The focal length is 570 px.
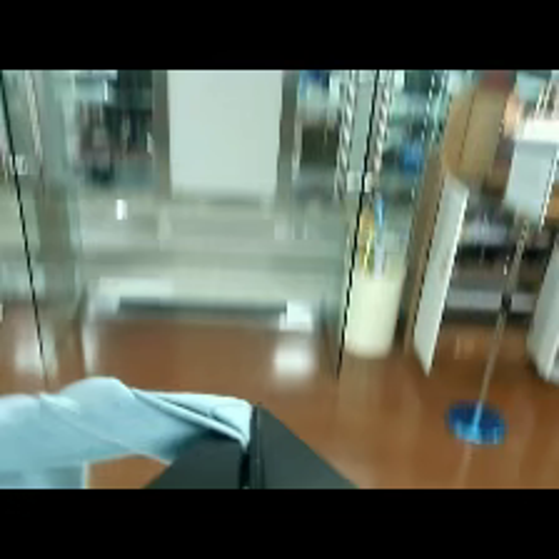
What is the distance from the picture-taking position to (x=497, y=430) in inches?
45.53

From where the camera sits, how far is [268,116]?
1.450 metres

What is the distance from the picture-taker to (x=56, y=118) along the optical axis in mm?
1435

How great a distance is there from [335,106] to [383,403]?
70.3cm

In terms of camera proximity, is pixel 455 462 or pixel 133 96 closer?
pixel 455 462

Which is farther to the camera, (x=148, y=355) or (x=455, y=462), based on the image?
(x=148, y=355)

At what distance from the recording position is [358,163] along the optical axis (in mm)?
1362

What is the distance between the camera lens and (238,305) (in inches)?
62.19

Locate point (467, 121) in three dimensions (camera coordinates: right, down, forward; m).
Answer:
(0.496, -0.419, 1.262)

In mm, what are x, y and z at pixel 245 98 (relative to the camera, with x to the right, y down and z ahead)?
(9, -536, 1440)

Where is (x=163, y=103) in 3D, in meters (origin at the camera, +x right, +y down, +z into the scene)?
(-0.202, -0.532, 1.465)

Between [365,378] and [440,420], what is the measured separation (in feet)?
0.624

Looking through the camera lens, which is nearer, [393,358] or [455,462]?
[455,462]

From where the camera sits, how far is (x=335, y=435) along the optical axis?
1.118 meters

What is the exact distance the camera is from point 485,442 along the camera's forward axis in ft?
3.686

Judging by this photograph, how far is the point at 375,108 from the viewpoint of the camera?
127.5cm

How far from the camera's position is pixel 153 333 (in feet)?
4.703

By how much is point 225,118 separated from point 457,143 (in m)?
0.571

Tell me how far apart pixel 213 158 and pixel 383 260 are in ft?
1.738

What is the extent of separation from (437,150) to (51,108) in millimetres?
933

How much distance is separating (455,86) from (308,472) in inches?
50.69
